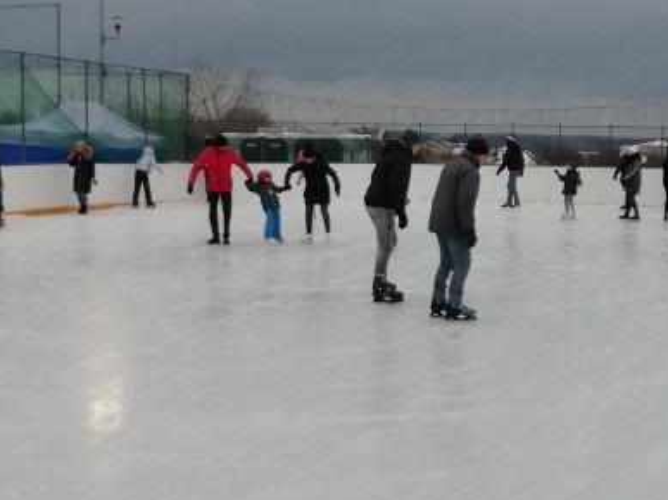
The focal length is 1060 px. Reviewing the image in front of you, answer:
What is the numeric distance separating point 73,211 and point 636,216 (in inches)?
462

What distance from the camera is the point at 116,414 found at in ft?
17.7

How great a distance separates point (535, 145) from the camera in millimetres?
30305

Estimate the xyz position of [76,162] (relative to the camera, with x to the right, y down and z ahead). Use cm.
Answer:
(-513, -174, 2114)

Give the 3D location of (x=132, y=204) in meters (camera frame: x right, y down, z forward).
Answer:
(-4.69, -1.06, 24.65)

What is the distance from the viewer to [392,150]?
922 centimetres

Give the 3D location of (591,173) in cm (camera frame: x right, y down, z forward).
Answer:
(698, -208, 2900)

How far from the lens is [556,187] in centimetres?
2881

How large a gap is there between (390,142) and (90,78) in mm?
16593

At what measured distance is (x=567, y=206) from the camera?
852 inches

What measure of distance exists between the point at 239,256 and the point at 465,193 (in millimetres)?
5904

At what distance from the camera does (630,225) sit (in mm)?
20281

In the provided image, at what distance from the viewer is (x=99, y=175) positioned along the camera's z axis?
23.9 metres

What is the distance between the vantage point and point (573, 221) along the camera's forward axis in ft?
68.6

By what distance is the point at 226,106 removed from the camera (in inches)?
1934
